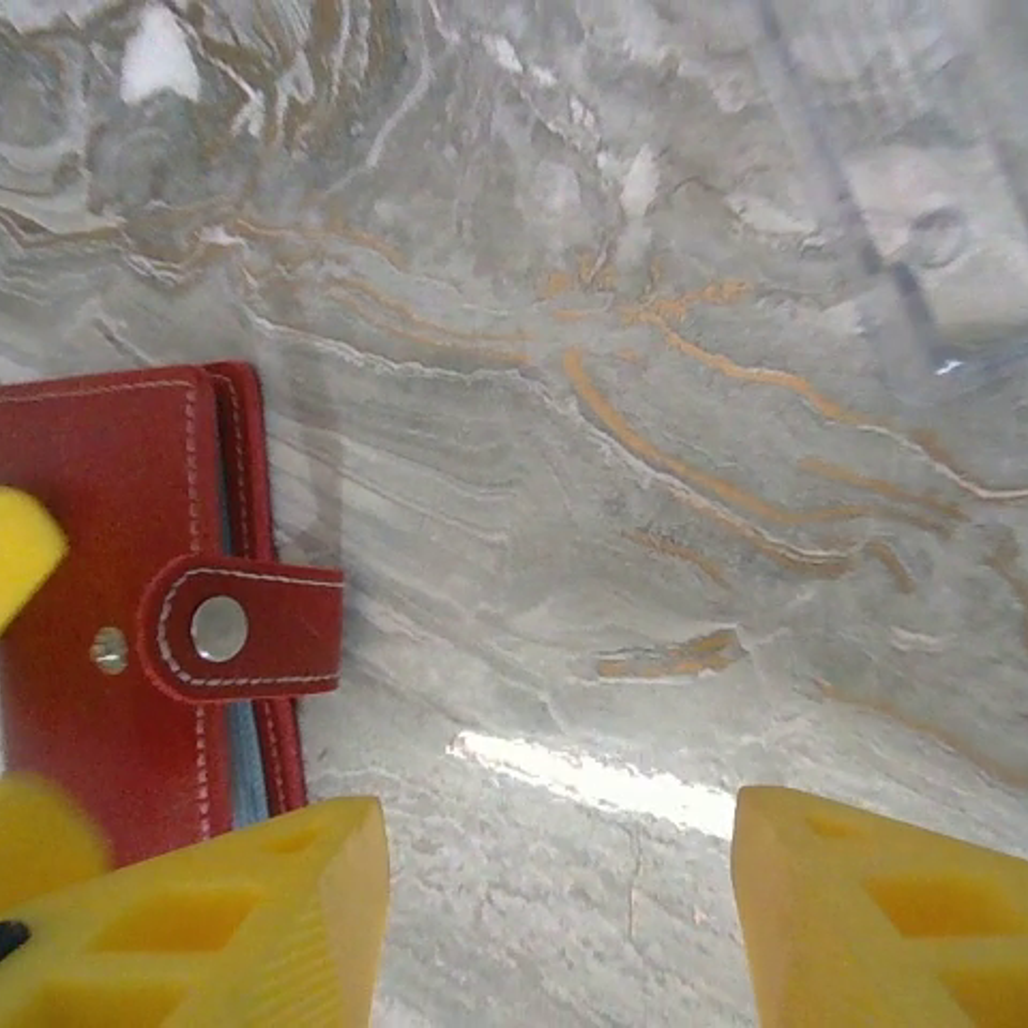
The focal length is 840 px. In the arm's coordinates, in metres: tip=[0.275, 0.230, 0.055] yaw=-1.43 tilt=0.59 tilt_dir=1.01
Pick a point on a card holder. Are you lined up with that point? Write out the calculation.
Card holder: pixel (95, 536)
Where the gripper would land: (679, 723)
Error right in the image ≈ -0.110 m
Error up in the image ≈ 0.029 m
Image right, in the arm's axes = (cos(yaw), sin(yaw)) = (cos(-1.43), sin(-1.43)) = (0.140, -0.990)
Image up, in the arm's axes = (-sin(yaw), cos(yaw)) = (0.990, 0.140)
Move = error right · image right + error up · image up = -0.110 · (0.140, -0.990) + 0.029 · (0.990, 0.140) = (0.013, 0.113) m
Goal = tip + move = (0.275, 0.230) + (0.013, 0.113) = (0.288, 0.343) m
Length of the move = √(0.013² + 0.113²) = 0.114 m
Lined up (within 0.02 m)? 0.114 ≥ 0.02, so no
